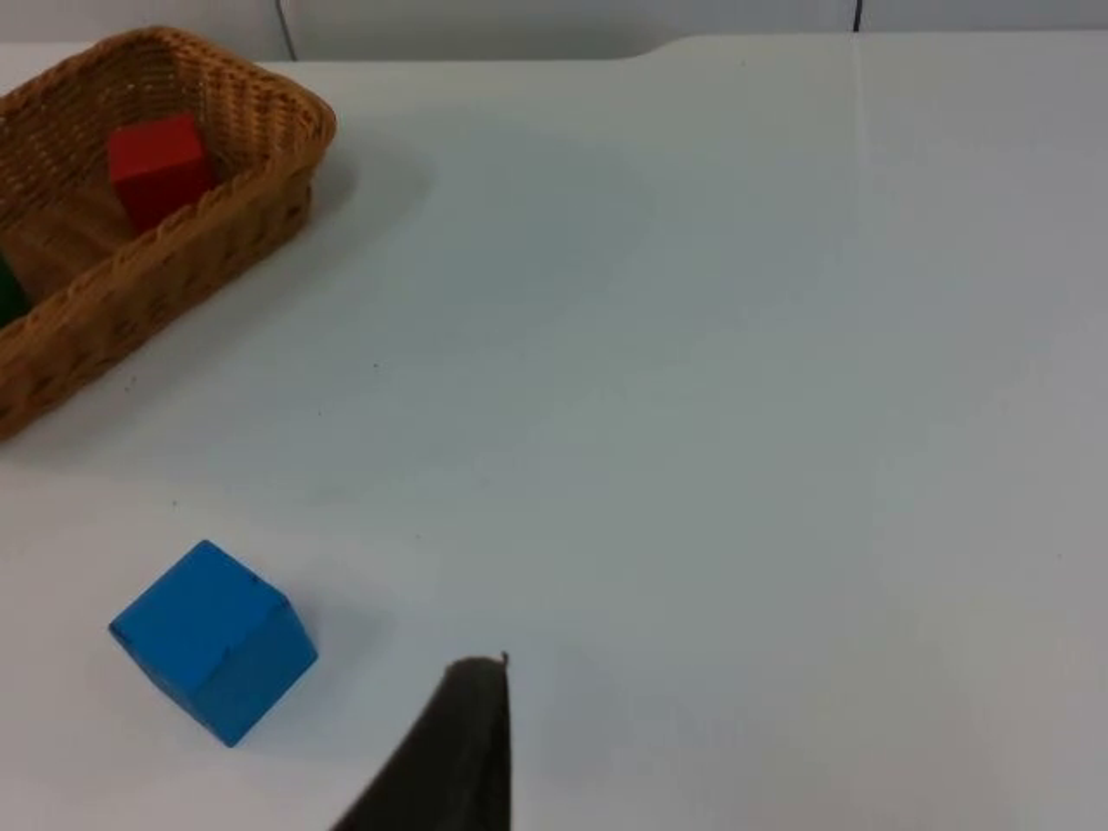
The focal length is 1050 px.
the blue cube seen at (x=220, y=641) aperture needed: 0.07m
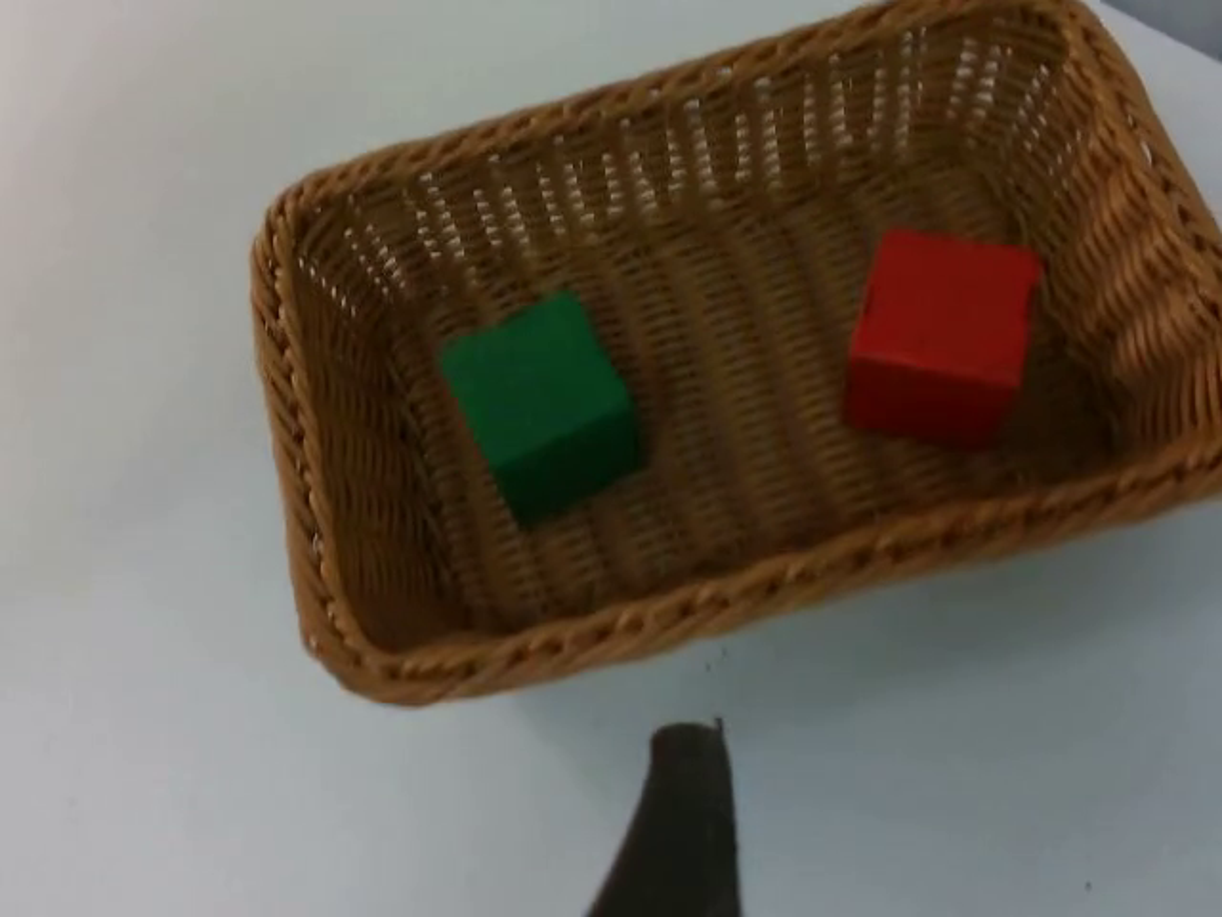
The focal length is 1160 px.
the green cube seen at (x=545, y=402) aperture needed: 0.05m
